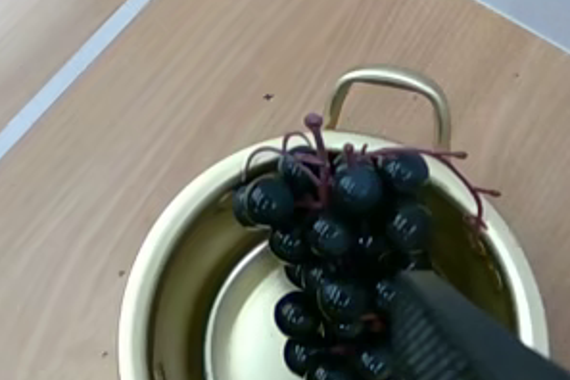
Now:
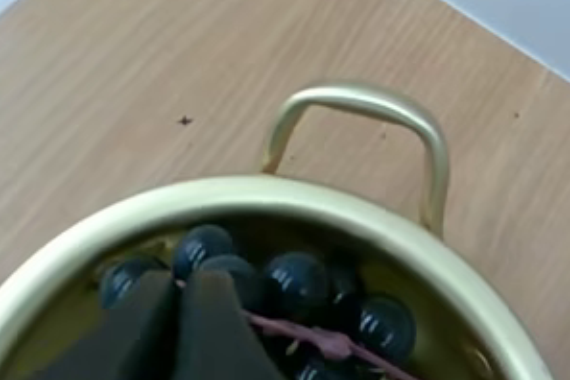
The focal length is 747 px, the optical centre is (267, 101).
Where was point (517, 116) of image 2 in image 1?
[517, 76]
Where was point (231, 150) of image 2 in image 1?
[303, 116]
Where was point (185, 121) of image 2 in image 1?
[268, 97]
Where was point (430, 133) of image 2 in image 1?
[436, 98]
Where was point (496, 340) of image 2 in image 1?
[484, 227]
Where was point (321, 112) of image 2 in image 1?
[364, 86]
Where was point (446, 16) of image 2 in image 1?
[460, 2]
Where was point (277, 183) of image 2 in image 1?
[337, 135]
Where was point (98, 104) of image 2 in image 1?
[204, 88]
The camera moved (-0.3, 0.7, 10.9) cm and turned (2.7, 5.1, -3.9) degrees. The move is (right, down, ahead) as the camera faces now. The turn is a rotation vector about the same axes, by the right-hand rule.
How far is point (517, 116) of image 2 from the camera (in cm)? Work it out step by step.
Same point in image 1: (517, 76)
Lens distortion: small
With the camera's turn undone = (517, 76) rotated by (-2.7, -5.1, 3.9) degrees = (445, 126)
Shift in x = 445 − 517 = -72 px
Pixels from centre = 445 − 267 = 178 px
Depth = (focal length × move right − pixels from centre × move ahead) / shift = (747 × (-0.3) − 178 × 10.9) / (-72) = (-224.1 − 1940.2) / (-72) = -2164.3 / (-72) = 30.1 cm
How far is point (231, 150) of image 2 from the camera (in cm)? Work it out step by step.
Same point in image 1: (303, 116)
Lens distortion: small
With the camera's turn undone = (303, 116) rotated by (-2.7, -5.1, 3.9) degrees = (234, 151)
Shift in x = 234 − 231 = 3 px, too small to triangulate
Depth ≈ 29.7 cm
